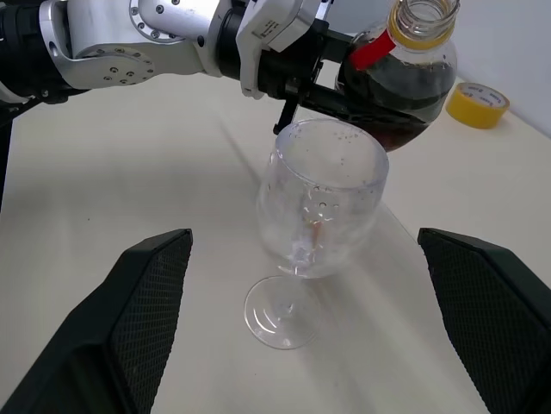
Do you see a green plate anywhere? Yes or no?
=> no
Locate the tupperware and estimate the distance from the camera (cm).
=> no tupperware visible
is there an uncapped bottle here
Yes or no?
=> yes
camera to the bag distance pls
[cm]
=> no bag in this image
